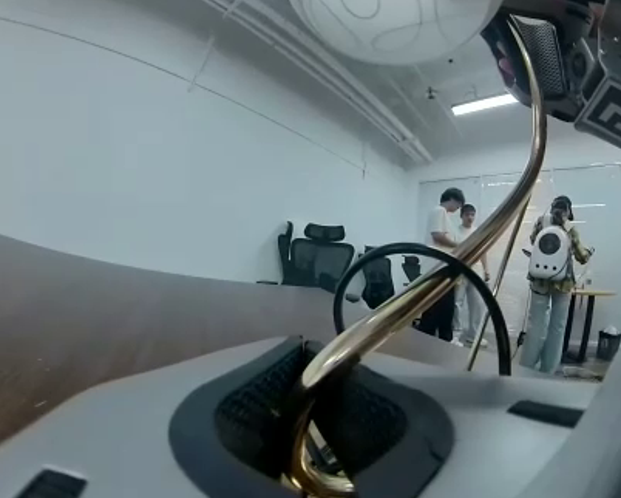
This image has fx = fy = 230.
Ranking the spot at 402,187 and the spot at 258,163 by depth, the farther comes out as the spot at 402,187.
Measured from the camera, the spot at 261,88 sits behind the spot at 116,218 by 58 centimeters.
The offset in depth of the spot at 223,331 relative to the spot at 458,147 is -285 centimeters.
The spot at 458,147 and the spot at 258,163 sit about 320 centimeters from each other.
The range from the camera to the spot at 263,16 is 131 centimeters.
